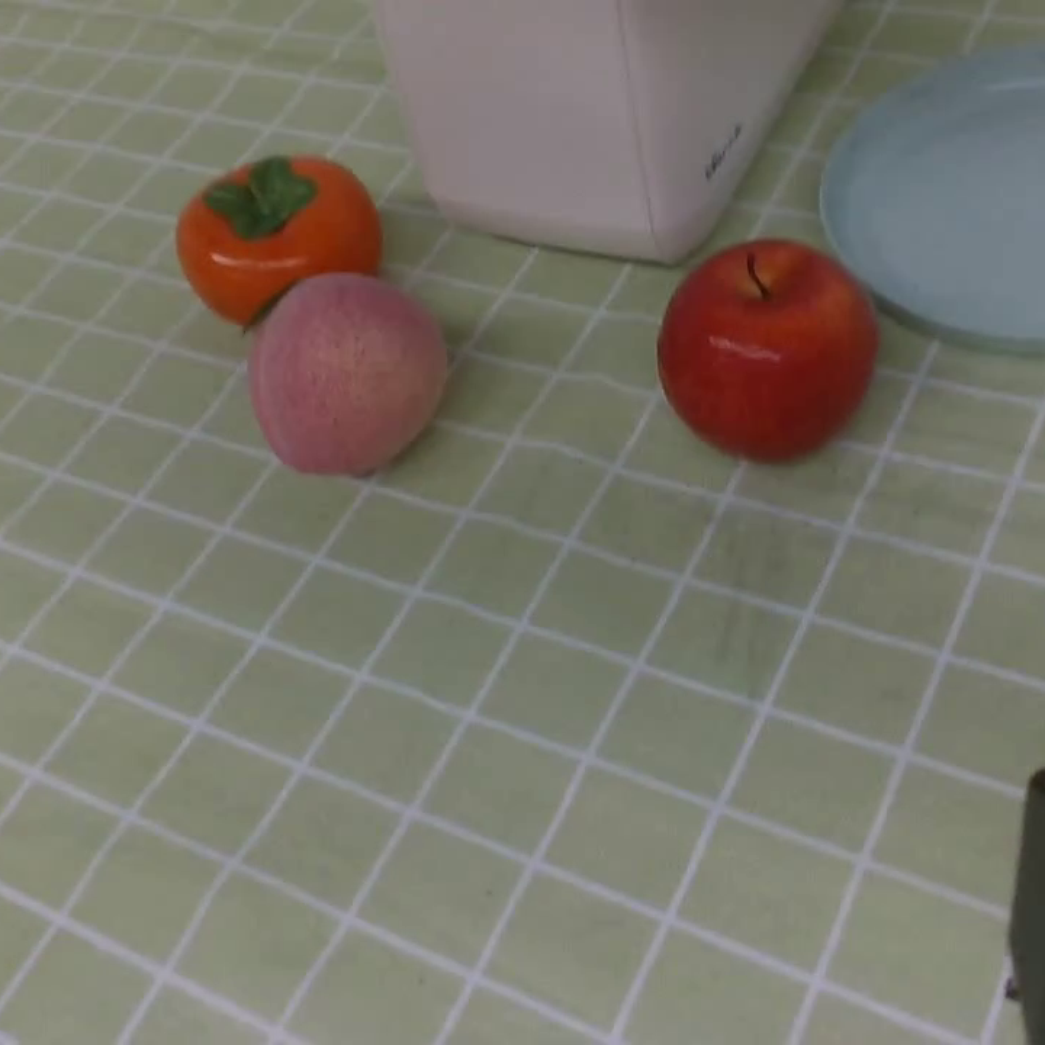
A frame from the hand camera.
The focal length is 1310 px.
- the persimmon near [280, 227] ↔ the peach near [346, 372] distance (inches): 4.3
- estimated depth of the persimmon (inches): 22.4
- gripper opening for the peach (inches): 3.0
